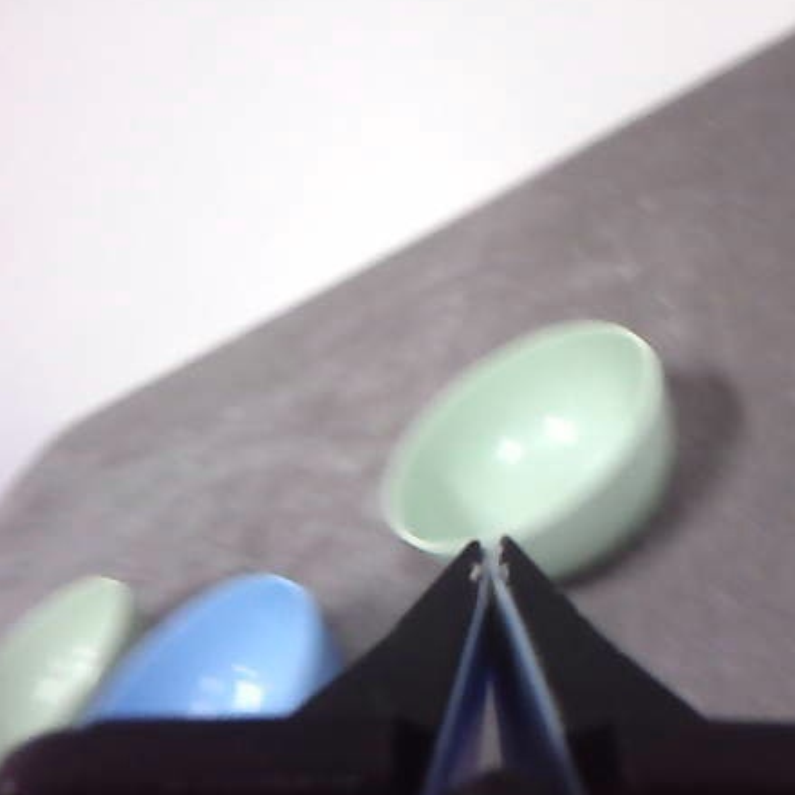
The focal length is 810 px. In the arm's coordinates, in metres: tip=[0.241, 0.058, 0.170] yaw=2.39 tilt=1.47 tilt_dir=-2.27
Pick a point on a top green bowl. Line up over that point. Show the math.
Top green bowl: pixel (542, 450)
Where the gripper would land: below the image
Gap right in the image ≈ -0.039 m
Gap up in the image ≈ 0.251 m
Image right, in the arm's axes = (cos(yaw), sin(yaw)) = (cos(2.39), sin(2.39)) = (-0.731, 0.683)
Image up, in the arm's axes = (-sin(yaw), cos(yaw)) = (-0.683, -0.731)
Move = gap right × image right + gap up × image up = -0.039 × (-0.731, 0.683) + 0.251 × (-0.683, -0.731) = (-0.143, -0.210) m
Goal = tip + move = (0.241, 0.058) + (-0.143, -0.210) = (0.098, -0.152) m
Distance to move = √((-0.143)² + (-0.210)²) = 0.254 m
Lined up before moving (within 0.02 m)? 0.254 ≥ 0.02, so no
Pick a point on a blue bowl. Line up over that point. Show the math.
Blue bowl: pixel (246, 649)
Where the gripper would land: below the image
Gap right in the image ≈ -0.209 m
Gap up in the image ≈ 0.197 m
Image right, in the arm's axes = (cos(yaw), sin(yaw)) = (cos(2.39), sin(2.39)) = (-0.731, 0.683)
Image up, in the arm's axes = (-sin(yaw), cos(yaw)) = (-0.683, -0.731)
Move = gap right × image right + gap up × image up = -0.209 × (-0.731, 0.683) + 0.197 × (-0.683, -0.731) = (0.018, -0.287) m
Goal = tip + move = (0.241, 0.058) + (0.018, -0.287) = (0.259, -0.229) m
Distance to move = √(0.018² + (-0.287)²) = 0.288 m
Lined up before moving (within 0.02 m)? 0.288 ≥ 0.02, so no
